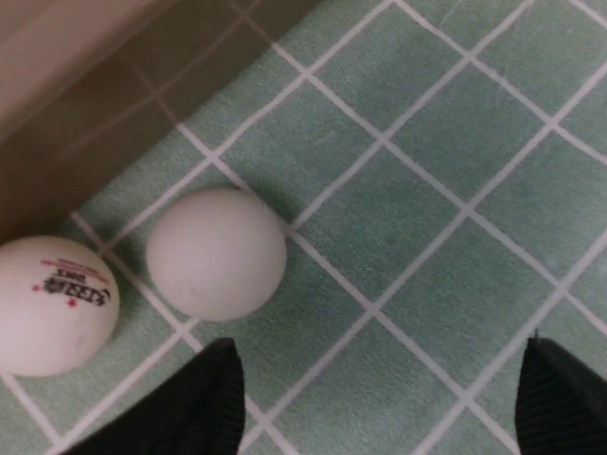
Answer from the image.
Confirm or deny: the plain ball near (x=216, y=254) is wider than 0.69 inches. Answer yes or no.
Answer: Yes
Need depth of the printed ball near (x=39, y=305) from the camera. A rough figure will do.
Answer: ~6 inches
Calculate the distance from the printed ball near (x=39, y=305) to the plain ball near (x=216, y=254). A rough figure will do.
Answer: ~2 inches
